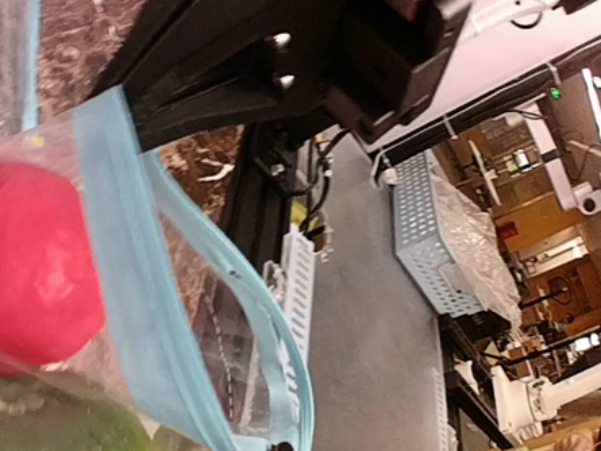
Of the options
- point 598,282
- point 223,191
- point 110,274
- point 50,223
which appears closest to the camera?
point 110,274

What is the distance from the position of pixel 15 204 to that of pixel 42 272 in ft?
0.069

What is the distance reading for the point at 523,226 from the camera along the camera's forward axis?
141.20 inches

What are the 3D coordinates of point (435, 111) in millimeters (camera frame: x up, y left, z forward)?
(189, -229, 741)

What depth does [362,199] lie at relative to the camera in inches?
26.96

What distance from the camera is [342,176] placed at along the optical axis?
0.648 m

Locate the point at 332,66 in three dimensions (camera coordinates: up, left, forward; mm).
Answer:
(50, -11, 142)

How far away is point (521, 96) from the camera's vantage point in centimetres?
67.7

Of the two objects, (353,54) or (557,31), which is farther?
(557,31)

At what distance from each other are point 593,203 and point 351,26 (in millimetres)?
758

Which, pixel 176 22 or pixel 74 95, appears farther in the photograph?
pixel 74 95

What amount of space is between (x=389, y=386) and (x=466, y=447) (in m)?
0.327

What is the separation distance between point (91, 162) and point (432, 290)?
0.701 metres

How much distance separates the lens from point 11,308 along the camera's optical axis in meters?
0.107

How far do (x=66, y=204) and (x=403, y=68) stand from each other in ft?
0.331

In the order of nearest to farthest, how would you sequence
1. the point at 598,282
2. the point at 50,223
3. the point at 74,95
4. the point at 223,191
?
the point at 50,223 < the point at 74,95 < the point at 223,191 < the point at 598,282

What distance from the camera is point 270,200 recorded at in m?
0.452

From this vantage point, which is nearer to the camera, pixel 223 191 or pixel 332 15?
pixel 332 15

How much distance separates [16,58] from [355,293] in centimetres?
41.8

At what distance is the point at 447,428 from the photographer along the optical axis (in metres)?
0.635

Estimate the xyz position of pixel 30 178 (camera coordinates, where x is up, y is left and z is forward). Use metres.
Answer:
(0.013, 0.077, 0.117)

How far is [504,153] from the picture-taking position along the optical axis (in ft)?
11.716

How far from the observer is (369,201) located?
704 millimetres
